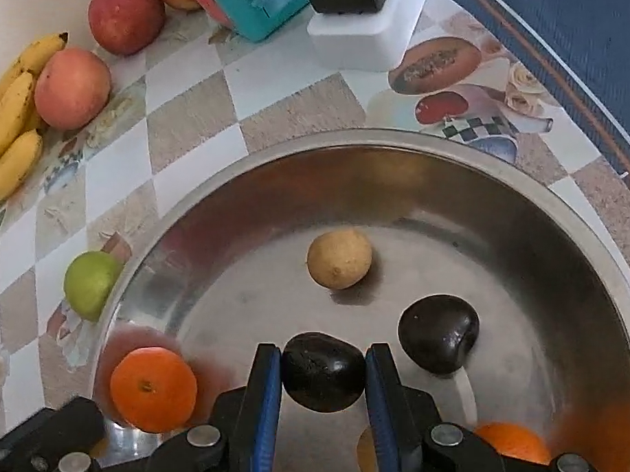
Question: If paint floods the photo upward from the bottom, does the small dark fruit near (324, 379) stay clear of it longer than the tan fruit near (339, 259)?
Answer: No

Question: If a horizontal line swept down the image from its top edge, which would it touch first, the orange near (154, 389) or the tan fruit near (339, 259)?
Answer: The tan fruit

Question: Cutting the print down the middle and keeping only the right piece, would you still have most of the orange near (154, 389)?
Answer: No

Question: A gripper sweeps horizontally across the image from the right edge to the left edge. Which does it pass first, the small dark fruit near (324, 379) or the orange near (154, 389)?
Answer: The small dark fruit

